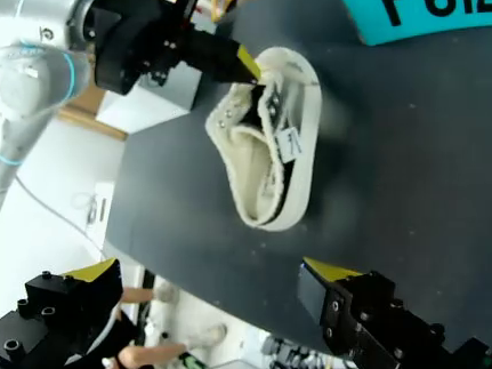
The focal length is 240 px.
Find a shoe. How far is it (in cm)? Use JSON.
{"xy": [277, 123], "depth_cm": 24.6}
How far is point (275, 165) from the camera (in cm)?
24.6
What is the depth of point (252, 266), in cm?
30.3
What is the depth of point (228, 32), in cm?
52.4
